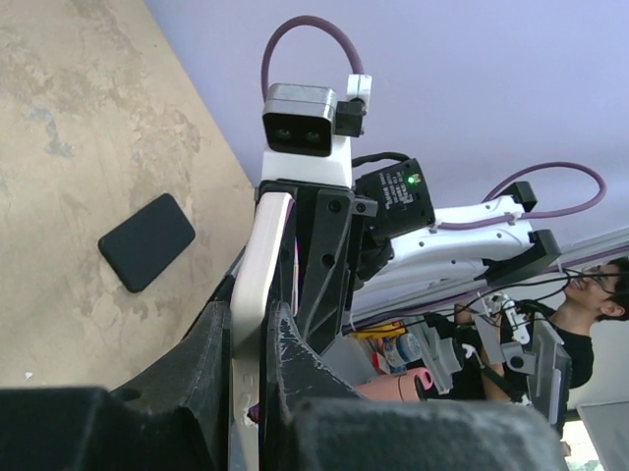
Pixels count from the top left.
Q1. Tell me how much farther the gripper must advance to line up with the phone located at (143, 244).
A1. 23.8 cm

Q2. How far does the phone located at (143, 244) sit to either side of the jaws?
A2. left: 13.9 cm

